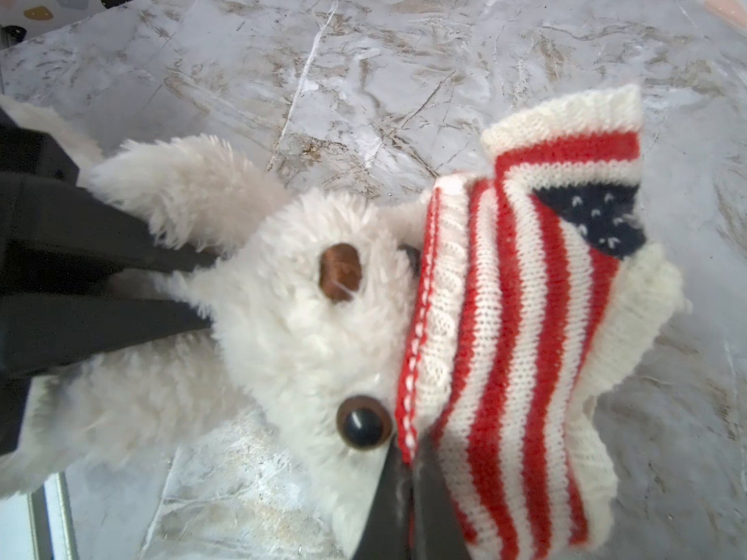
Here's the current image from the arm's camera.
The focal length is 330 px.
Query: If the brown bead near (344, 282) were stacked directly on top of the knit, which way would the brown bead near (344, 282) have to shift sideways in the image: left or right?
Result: Right.
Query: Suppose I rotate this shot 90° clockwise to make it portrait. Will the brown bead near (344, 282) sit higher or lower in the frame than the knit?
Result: Higher.
